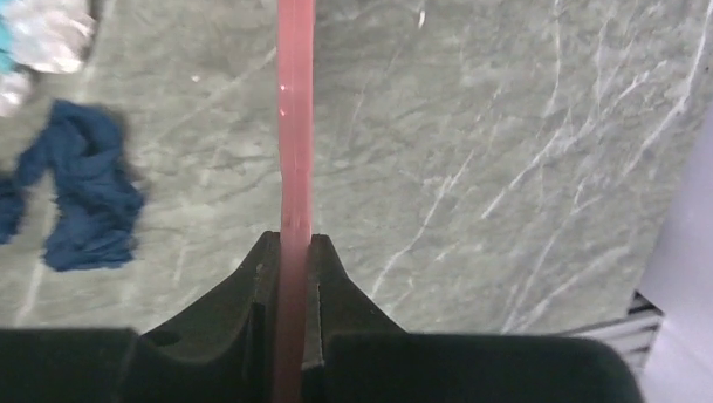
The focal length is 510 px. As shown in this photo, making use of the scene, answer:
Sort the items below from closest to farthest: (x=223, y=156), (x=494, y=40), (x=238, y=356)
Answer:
(x=238, y=356) → (x=223, y=156) → (x=494, y=40)

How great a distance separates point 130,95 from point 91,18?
4.0cm

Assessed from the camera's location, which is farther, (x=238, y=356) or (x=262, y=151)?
(x=262, y=151)

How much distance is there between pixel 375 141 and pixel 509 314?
220mm

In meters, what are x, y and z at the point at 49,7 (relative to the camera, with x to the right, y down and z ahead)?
(-0.136, -0.086, 0.210)

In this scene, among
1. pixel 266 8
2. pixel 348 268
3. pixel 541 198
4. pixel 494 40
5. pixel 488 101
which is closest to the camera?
pixel 266 8

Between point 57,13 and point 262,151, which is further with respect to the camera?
point 262,151

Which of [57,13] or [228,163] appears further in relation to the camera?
[228,163]

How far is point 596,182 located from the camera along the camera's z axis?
1.324ft

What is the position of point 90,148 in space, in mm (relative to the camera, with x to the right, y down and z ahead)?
(-131, -26, 238)

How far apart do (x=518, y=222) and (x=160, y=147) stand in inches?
10.38

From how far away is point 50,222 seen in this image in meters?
0.262

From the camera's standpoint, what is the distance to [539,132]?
0.358 metres

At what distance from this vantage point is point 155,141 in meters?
0.262

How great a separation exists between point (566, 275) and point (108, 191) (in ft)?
1.205

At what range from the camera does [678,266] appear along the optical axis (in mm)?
495

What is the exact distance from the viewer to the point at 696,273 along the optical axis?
1.576ft

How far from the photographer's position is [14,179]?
24.2cm

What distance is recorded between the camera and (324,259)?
0.119 metres

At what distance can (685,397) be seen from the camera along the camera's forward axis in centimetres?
51.0

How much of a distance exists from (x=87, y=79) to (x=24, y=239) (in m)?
0.097

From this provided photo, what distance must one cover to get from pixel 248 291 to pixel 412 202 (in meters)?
0.256

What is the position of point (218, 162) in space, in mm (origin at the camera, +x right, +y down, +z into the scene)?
(-78, -22, 281)
